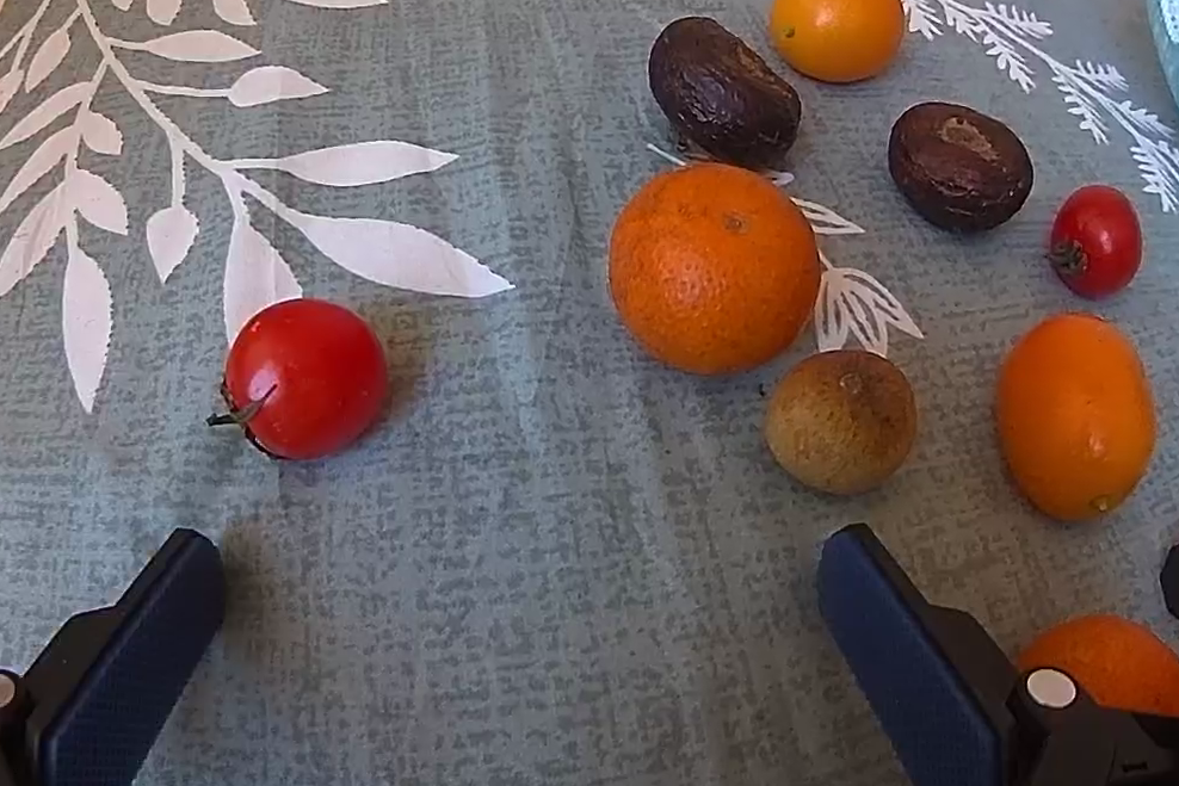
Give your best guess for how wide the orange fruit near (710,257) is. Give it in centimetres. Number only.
3.8
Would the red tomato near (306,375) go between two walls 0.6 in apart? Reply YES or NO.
NO
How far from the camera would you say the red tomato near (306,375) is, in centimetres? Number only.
11.5
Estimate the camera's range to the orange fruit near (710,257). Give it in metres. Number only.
0.119
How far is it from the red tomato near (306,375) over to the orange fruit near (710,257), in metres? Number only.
0.069
